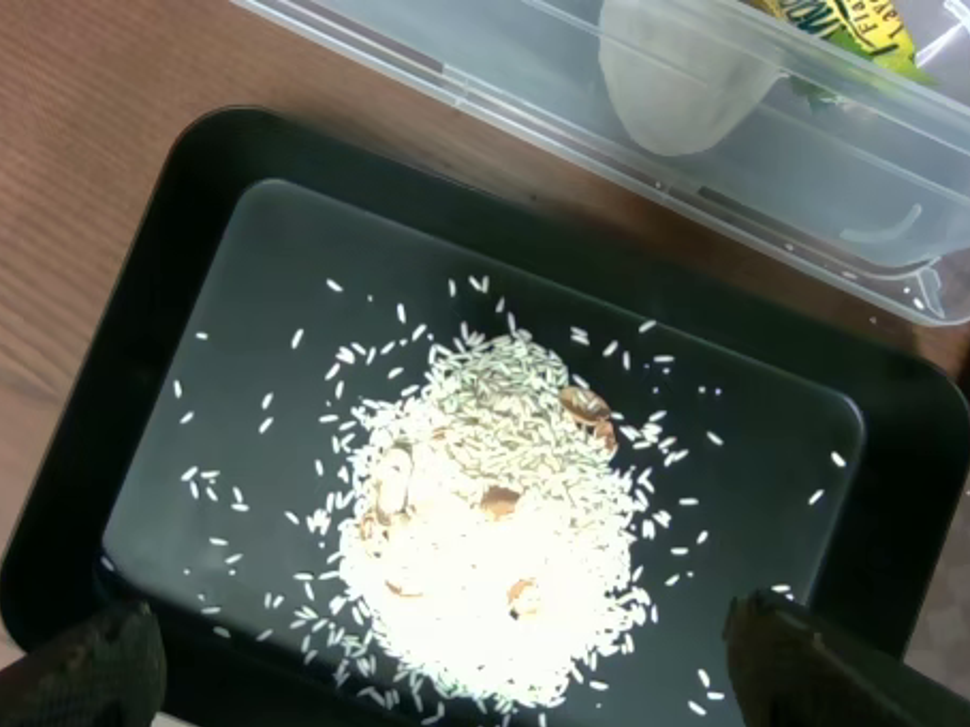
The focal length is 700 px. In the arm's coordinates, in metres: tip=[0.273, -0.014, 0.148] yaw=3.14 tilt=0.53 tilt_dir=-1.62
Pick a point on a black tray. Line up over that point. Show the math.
Black tray: pixel (285, 212)
Where the gripper would land: (425, 512)
Error right in the picture ≈ -0.052 m
Error up in the picture ≈ 0.109 m
Picture right, in the arm's axes = (cos(yaw), sin(yaw)) = (cos(3.14), sin(3.14)) = (-1.000, 0.002)
Picture up, in the arm's axes = (-sin(yaw), cos(yaw)) = (-0.002, -1.000)
Move = error right × picture right + error up × picture up = -0.052 × (-1.000, 0.002) + 0.109 × (-0.002, -1.000) = (0.052, -0.109) m
New position = tip + move = (0.273, -0.014) + (0.052, -0.109) = (0.325, -0.123) m
Distance to move = √(0.052² + (-0.109)²) = 0.121 m
Lined up before moving (within 0.02 m)? 0.121 ≥ 0.02, so no
